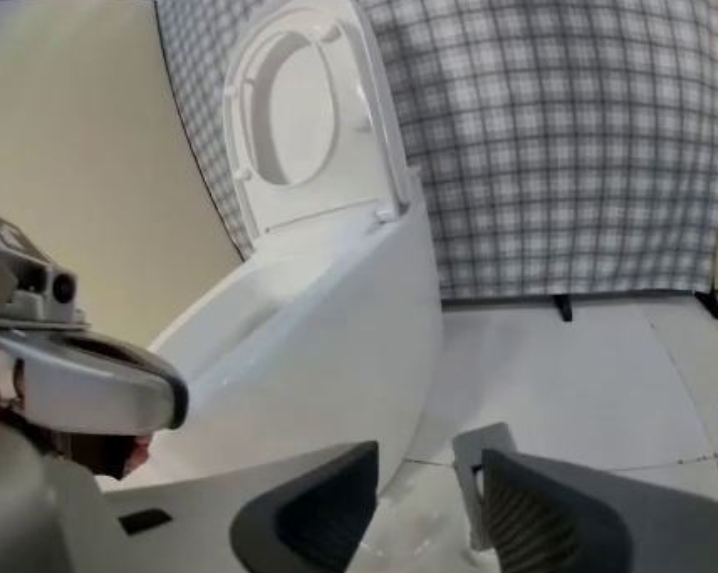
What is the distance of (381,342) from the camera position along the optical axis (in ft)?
1.234

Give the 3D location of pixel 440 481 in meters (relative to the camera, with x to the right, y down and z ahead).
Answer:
(0.139, 0.379, 0.384)

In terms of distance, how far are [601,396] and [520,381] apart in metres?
0.203

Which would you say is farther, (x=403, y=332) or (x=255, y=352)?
(x=403, y=332)

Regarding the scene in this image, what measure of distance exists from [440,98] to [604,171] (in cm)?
44.8

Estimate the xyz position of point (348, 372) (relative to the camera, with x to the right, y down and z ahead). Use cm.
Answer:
(-1.7, 10.9, 31.6)

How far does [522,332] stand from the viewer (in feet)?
2.070

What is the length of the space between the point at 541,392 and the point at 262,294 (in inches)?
26.19

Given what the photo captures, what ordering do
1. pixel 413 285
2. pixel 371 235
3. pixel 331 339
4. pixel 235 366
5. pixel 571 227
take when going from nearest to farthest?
pixel 235 366 < pixel 331 339 < pixel 371 235 < pixel 413 285 < pixel 571 227

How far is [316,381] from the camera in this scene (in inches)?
10.78

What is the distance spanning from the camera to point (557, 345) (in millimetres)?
536

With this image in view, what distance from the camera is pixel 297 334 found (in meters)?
0.256

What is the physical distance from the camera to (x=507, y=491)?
0.059 metres

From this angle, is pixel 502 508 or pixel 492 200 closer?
pixel 502 508

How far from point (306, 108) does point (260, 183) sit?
18.0cm

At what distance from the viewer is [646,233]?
41.6cm

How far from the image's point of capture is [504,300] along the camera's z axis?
78.5 centimetres
